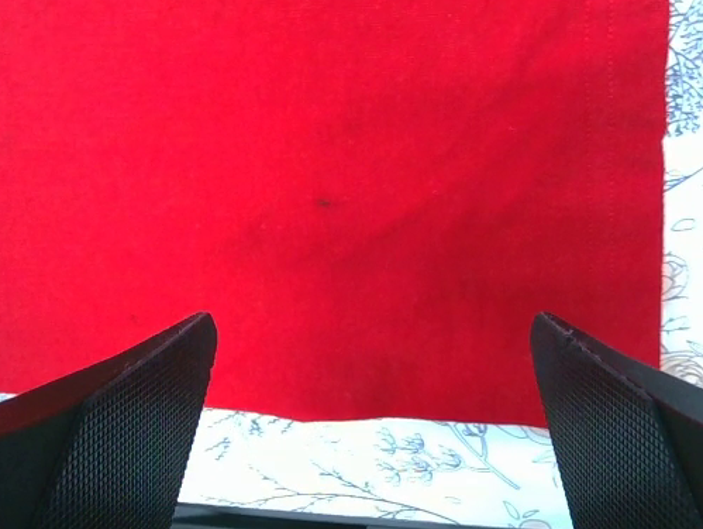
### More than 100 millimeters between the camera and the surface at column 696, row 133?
yep

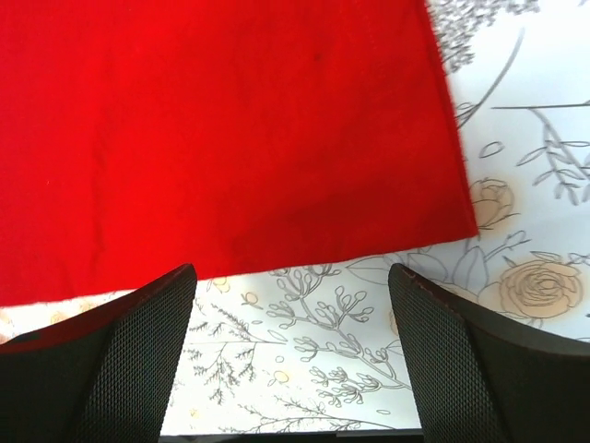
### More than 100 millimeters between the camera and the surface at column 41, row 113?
yep

